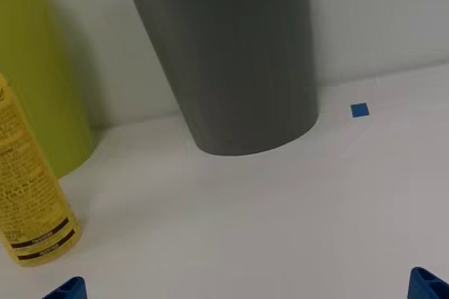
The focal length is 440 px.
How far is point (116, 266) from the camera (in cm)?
35.7
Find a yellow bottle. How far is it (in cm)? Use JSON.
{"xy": [23, 180], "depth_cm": 34.9}
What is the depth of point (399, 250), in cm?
30.1
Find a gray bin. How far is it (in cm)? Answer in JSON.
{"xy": [235, 41], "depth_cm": 42.1}
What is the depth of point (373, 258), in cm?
30.0
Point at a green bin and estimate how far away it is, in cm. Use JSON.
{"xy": [28, 73], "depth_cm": 48.4}
